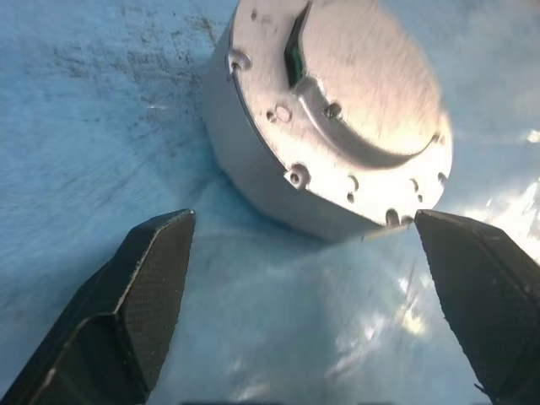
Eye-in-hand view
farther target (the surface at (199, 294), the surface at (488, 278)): The surface at (199, 294)
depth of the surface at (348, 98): 4 inches
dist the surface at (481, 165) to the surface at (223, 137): 7 inches
